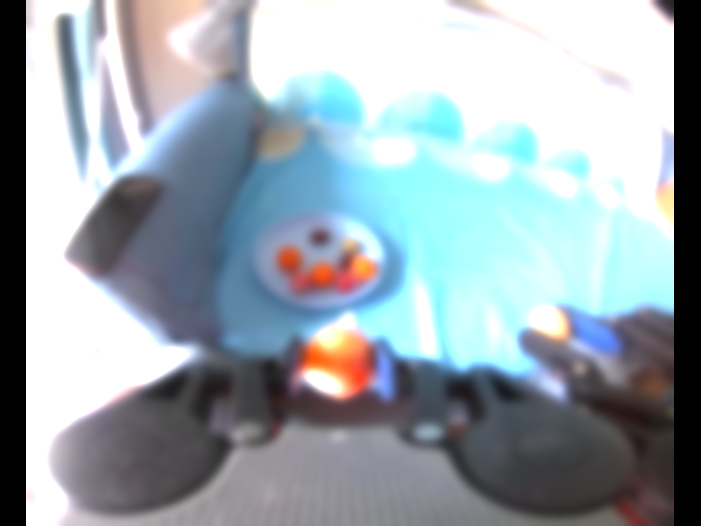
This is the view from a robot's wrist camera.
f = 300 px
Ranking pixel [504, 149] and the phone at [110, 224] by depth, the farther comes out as pixel [504, 149].
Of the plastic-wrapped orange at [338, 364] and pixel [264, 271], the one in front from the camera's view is the plastic-wrapped orange at [338, 364].
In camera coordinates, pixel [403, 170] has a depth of 70.4 centimeters.
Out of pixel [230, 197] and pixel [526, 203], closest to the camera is pixel [230, 197].
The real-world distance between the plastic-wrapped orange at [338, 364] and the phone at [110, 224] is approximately 31.2 centimeters.
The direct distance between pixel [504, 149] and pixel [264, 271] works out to 81.2 centimeters.
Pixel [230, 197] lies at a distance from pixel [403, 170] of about 40.9 centimeters.
